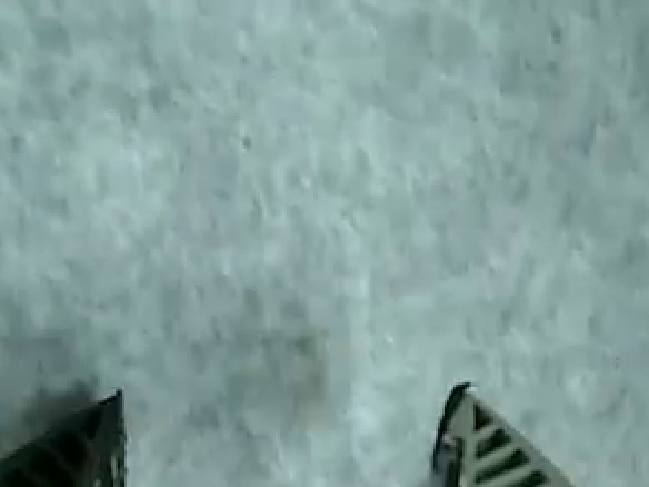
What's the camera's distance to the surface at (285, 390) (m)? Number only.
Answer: 0.131
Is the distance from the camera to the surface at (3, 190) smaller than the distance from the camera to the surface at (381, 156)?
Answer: Yes.
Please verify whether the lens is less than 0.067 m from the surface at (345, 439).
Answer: No.
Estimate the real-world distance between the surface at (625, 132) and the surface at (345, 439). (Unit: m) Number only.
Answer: 0.058
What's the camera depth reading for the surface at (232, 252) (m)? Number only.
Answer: 0.123
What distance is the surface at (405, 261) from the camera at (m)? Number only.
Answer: 0.136
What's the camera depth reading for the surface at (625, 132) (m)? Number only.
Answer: 0.148
